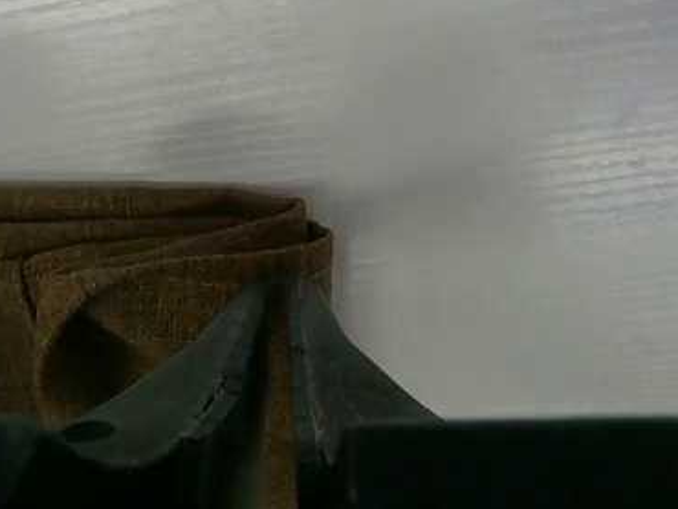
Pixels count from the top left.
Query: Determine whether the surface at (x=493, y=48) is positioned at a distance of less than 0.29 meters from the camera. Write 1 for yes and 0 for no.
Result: 1
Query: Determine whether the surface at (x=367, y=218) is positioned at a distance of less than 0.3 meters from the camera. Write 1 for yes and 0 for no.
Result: 1
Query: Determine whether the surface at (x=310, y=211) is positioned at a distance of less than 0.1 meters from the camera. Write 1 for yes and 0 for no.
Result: 0
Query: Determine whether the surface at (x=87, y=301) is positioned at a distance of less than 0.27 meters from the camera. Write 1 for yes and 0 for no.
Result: 1
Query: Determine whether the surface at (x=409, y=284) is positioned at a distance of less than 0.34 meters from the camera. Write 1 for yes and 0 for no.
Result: 1
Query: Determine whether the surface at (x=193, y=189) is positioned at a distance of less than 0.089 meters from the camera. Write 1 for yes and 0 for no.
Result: 0
